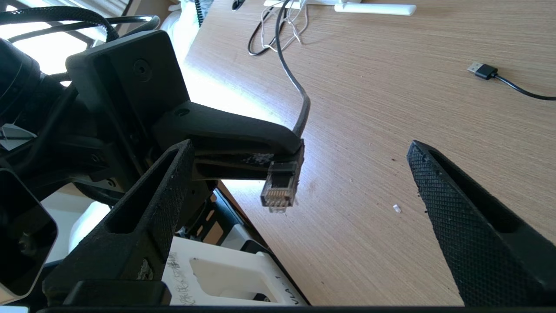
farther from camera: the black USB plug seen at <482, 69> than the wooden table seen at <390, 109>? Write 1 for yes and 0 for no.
0
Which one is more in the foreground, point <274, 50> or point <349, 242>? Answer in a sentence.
Of point <274, 50> and point <349, 242>, the camera is closer to point <349, 242>.
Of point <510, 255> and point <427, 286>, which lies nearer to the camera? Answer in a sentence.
Point <510, 255> and point <427, 286> differ in depth, and the closer of them is point <510, 255>.
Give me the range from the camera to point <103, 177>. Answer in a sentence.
From the viewpoint of this photo, point <103, 177> is 14.5 cm away.
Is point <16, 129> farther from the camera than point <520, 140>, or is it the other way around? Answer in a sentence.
In this photo, of point <16, 129> and point <520, 140>, the more distant one is point <520, 140>.
